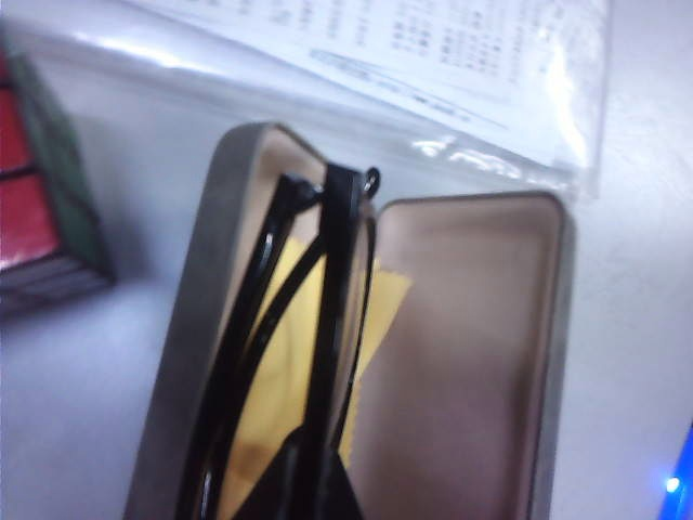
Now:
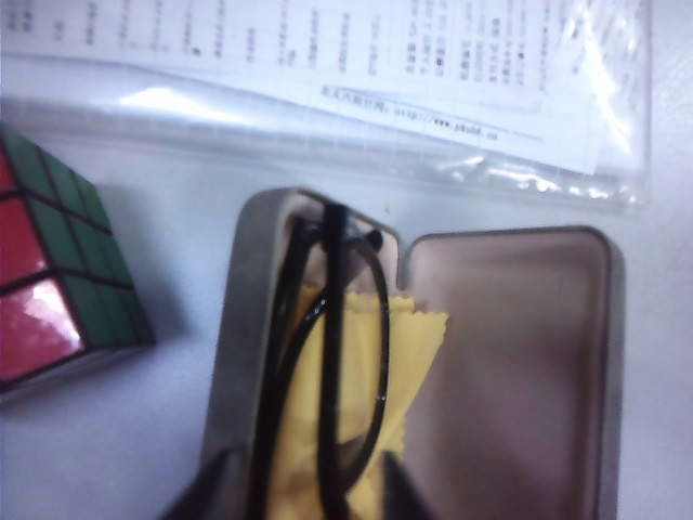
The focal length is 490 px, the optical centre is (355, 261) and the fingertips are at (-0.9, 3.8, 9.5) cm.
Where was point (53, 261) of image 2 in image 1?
[38, 160]
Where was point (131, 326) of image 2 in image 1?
[97, 253]
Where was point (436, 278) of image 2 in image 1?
[402, 244]
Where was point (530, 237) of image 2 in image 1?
[493, 202]
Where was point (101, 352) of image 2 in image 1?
[73, 262]
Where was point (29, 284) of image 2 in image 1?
[15, 177]
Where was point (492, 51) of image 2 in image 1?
[471, 41]
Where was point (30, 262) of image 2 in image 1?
[17, 156]
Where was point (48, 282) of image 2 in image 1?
[32, 178]
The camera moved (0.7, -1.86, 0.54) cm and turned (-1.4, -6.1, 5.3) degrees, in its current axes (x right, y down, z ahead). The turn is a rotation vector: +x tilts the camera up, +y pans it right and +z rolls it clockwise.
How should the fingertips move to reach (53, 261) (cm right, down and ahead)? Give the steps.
Same point in image 1: (38, 160)
Lens distortion: small
Without the rotation = (38, 160) rotated by (1.4, 6.1, -5.3) degrees = (98, 180)
Disparity in y = 180 - 261 = -81 px
Pixels from centre = 180 - 261 = -81 px
Depth = (focal length × move down - pixels from centre × move ahead) / disparity = (490 × (-1.86) - (-81) × 0.54) / (-81) = (-911.4 - (-43.74)) / (-81) = -867.66 / (-81) = 10.7 cm
Right of the camera = (x - centre x) × depth / focal length = (53 - 355) × 10.7 / 490 = -6.6 cm
Down from the camera = (y - centre y) × depth / focal length = (261 - 261) × 10.7 / 490 = 0.0 cm
From the fingertips = (right, down, depth) - fingertips = (-6.6, 0.0, 10.7) - (-0.9, 3.8, 9.5) = (-5.7, -3.8, 1.2) cm
Between the fingers? no
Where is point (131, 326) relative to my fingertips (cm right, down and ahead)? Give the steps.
Same point in image 1: (97, 253)
Lens distortion: small
Without the rotation = (97, 253) rotated by (1.4, 6.1, -5.3) degrees = (160, 262)
Disparity in y = 262 - 326 = -64 px
Pixels from centre = 262 - 261 = 1 px
Depth = (focal length × move down - pixels from centre × move ahead) / disparity = (490 × (-1.86) - 1 × 0.54) / (-64) = (-911.4 - 0.54) / (-64) = -911.94 / (-64) = 14.2 cm
Right of the camera = (x - centre x) × depth / focal length = (131 - 355) × 14.2 / 490 = -6.5 cm
Down from the camera = (y - centre y) × depth / focal length = (326 - 261) × 14.2 / 490 = 1.9 cm
From the fingertips = (right, down, depth) - fingertips = (-6.5, 1.9, 14.2) - (-0.9, 3.8, 9.5) = (-5.6, -1.9, 4.7) cm
Between the fingers? no
